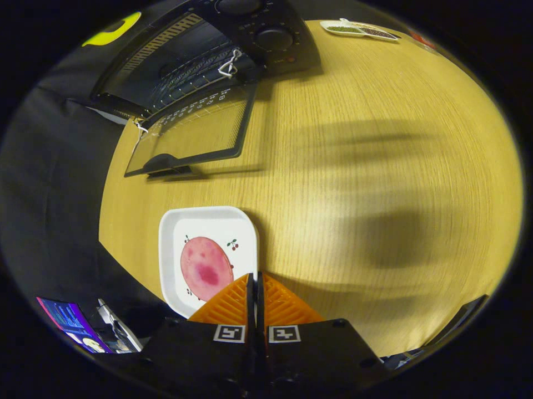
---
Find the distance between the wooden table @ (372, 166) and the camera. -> 12.7 cm
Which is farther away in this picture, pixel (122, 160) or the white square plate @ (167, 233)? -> Pixel (122, 160)
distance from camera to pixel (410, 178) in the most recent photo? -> 10.9 cm
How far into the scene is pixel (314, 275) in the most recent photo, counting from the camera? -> 13.4 cm
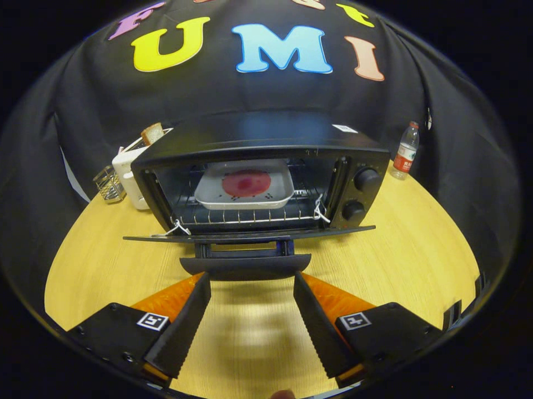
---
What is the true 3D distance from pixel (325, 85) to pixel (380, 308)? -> 75.0 cm
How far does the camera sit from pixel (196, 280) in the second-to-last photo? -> 17.2 cm
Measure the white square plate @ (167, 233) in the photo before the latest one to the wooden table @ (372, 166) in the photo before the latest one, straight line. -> 23.6 cm
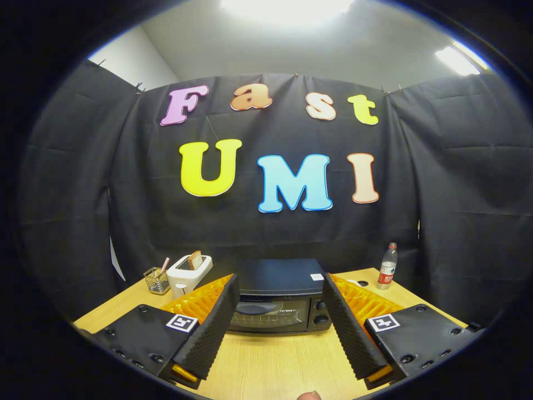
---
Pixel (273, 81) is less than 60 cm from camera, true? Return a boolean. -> False
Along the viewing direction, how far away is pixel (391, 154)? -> 81.5 cm
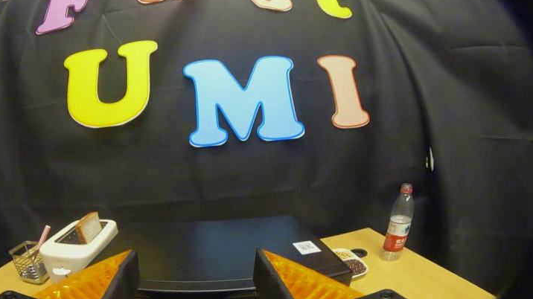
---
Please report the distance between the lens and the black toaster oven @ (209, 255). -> 28.4 cm
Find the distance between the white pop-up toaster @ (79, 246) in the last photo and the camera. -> 28.9 cm
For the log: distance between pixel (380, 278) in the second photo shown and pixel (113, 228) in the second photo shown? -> 54.7 cm
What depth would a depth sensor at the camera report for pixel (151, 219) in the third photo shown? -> 80.5 cm
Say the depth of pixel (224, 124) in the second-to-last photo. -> 84.5 cm
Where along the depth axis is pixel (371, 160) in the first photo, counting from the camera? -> 12.8 cm
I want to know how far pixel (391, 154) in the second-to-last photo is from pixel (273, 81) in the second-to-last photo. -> 87.6 cm
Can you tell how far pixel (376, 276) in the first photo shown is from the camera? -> 11.0 cm
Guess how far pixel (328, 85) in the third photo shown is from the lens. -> 87.7 cm
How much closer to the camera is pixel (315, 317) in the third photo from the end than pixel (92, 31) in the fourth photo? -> 46.4 cm
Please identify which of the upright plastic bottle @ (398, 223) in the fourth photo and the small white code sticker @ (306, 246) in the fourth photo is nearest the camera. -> The small white code sticker
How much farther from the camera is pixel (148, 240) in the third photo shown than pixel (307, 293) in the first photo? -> 66.6 cm
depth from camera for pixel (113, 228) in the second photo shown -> 29.2 cm
